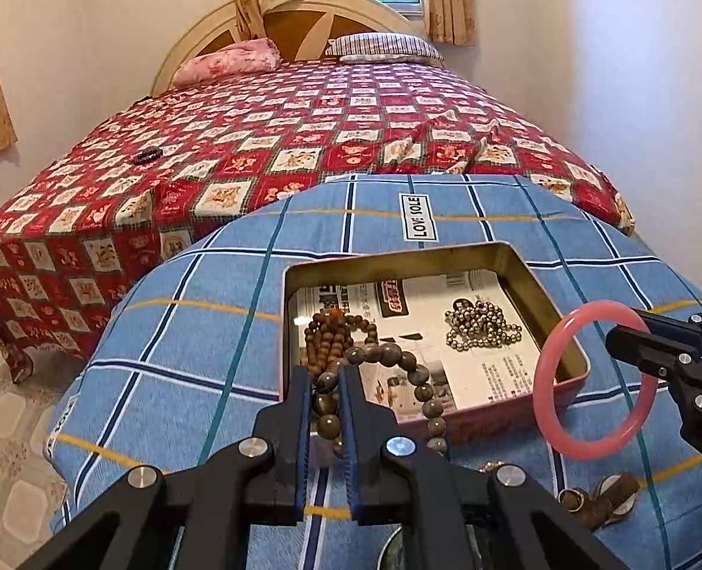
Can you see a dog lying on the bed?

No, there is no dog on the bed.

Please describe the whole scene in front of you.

I'm looking at a bedroom, with a surface covered in blue checked cloth in front of a bed with a red and white patterned cover. On the blue cloth is an open tray lined with newspaper, holding strings of beads, and my dark gripper is at a string of round beads. Another gripper on the right holds a pink ring, and a watch-like item lies near it.

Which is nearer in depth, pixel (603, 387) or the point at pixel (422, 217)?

Pixel (603, 387)

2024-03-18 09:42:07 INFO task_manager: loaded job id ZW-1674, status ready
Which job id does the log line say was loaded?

The log line says job id ZW-1674 was loaded.

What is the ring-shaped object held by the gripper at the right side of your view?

It is a smooth pink ring that looks like a bangle.

